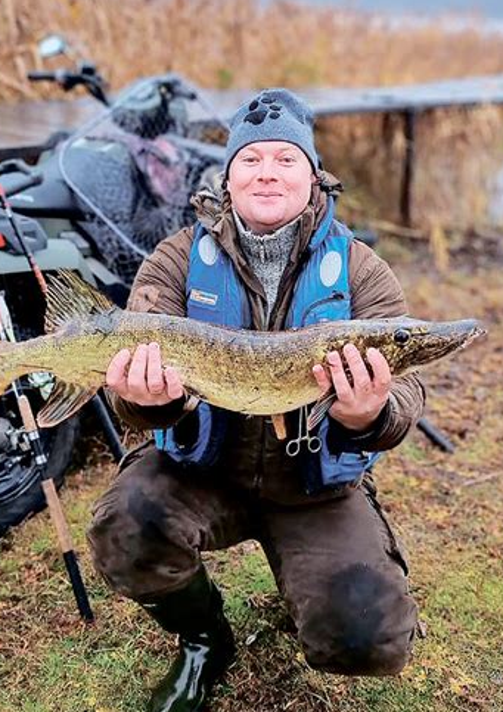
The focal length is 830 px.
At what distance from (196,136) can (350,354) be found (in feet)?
10.9

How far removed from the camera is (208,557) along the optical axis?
3222 millimetres

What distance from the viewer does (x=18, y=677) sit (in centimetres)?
255

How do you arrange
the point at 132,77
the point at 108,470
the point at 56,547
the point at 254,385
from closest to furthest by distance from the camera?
1. the point at 254,385
2. the point at 56,547
3. the point at 108,470
4. the point at 132,77

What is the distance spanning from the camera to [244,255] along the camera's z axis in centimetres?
231

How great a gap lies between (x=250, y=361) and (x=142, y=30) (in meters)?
8.98

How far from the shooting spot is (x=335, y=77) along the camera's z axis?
1289 cm

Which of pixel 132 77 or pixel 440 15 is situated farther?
pixel 440 15

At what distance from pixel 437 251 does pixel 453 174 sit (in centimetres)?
162

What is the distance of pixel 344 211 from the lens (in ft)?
31.1

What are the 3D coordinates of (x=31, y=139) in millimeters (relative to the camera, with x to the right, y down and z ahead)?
(-1602, -1577, 6173)

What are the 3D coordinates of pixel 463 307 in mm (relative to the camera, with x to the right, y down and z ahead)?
(1757, -401, 6914)

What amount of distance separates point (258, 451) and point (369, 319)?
0.49 metres

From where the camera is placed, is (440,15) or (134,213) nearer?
(134,213)

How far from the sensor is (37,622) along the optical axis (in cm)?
280

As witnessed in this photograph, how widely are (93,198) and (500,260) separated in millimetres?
6065

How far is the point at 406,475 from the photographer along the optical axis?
395cm

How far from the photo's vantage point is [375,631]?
6.97 feet

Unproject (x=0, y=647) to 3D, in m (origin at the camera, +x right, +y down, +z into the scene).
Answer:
(-0.81, 0.95, 2.67)

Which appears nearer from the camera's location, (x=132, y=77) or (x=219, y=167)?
(x=219, y=167)

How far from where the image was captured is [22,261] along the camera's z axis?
3.10 m

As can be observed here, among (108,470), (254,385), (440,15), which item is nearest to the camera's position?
(254,385)

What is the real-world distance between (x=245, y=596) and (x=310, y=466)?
935 millimetres
